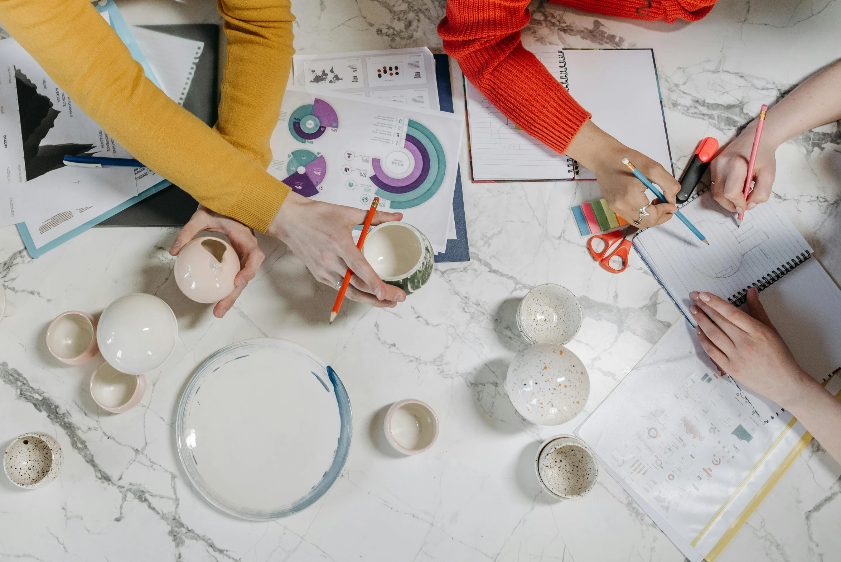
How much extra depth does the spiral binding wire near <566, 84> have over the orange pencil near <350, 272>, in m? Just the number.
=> 0.224
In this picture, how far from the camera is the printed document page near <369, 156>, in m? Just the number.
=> 0.940
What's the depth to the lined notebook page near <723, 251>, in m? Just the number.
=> 0.942
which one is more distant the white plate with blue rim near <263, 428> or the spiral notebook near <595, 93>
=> spiral notebook
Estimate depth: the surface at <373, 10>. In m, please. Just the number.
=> 1.006
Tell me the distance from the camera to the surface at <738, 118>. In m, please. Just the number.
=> 1.022
